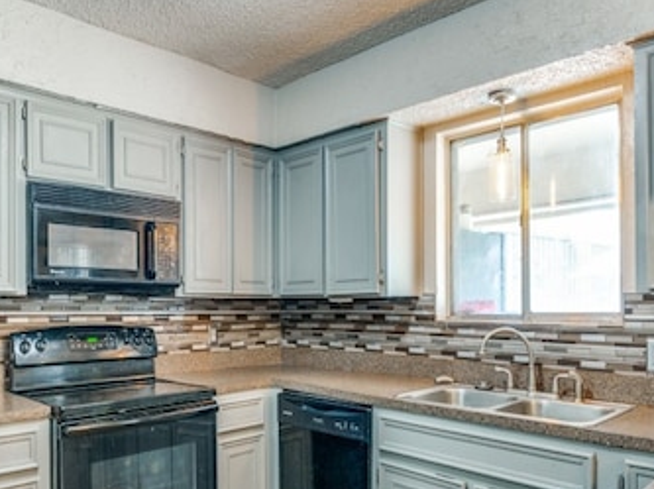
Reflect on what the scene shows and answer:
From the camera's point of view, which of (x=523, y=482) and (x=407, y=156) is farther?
(x=407, y=156)

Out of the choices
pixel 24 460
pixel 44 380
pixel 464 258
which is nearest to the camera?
pixel 24 460

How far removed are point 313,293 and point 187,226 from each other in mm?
730

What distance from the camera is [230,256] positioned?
3.07 m

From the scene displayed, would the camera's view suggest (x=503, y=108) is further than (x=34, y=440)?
Yes

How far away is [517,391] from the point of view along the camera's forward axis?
8.34 feet

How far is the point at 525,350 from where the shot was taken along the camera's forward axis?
2631mm

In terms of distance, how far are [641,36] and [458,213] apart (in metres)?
1.16

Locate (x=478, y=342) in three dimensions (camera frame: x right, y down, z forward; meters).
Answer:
(0.69, 0.46, 2.78)

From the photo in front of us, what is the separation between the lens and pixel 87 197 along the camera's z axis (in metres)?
2.48

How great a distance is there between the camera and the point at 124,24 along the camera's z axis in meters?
2.64

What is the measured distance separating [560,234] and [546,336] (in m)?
0.47

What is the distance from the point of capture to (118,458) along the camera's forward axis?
6.93 feet

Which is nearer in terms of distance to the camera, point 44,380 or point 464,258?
point 44,380

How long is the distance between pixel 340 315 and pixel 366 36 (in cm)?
143

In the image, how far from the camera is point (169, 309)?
306cm

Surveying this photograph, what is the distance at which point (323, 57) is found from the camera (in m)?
3.06

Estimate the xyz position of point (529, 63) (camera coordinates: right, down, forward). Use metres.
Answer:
(0.74, -0.66, 2.39)

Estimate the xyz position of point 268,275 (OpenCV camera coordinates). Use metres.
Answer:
(-0.33, 0.18, 3.25)

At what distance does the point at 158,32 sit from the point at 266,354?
1.85 meters

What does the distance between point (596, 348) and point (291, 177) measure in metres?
1.72

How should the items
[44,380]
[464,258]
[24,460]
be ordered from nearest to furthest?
[24,460] < [44,380] < [464,258]

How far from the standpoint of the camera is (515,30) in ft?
7.99
